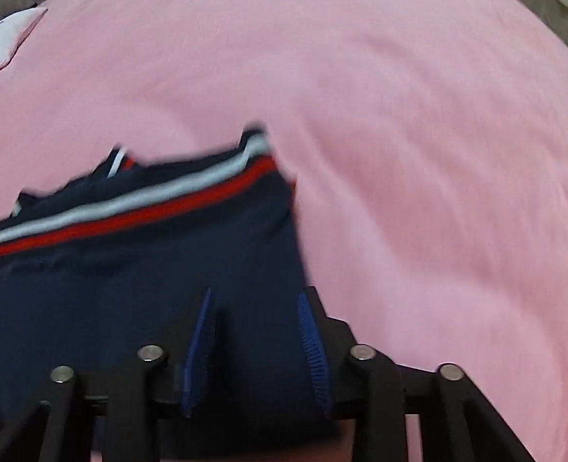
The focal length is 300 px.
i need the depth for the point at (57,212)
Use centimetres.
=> About 15 cm.
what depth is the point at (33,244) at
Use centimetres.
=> Its depth is about 15 cm.
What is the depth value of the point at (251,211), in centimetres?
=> Roughly 15 cm from the viewpoint.
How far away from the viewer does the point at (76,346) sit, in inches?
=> 5 in.
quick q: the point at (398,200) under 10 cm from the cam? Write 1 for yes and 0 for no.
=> 0
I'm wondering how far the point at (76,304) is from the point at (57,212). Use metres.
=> About 0.06 m apart.
